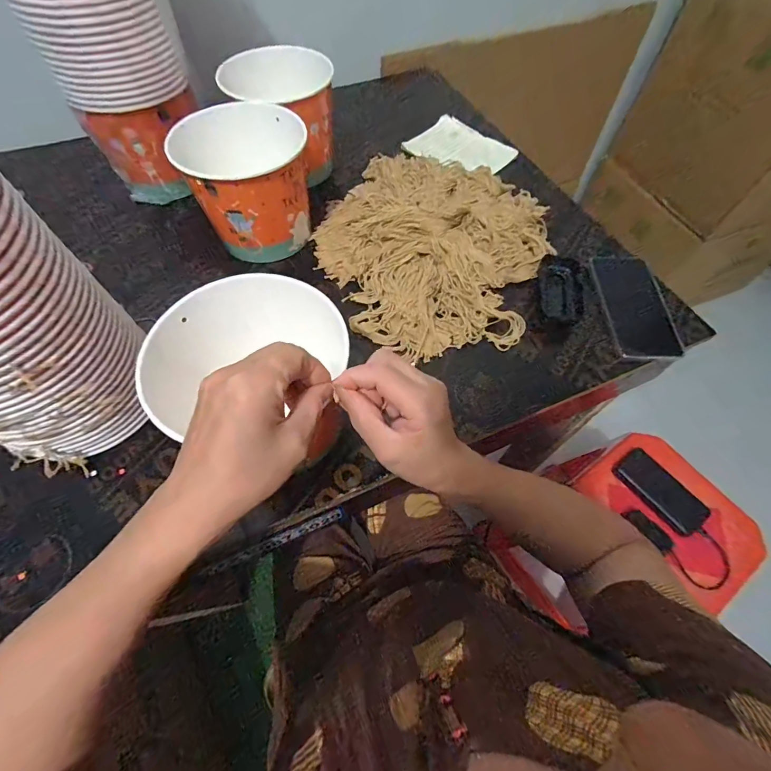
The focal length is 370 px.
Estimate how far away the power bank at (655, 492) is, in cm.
73.9
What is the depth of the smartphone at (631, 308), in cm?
49.8
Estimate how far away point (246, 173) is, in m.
0.444
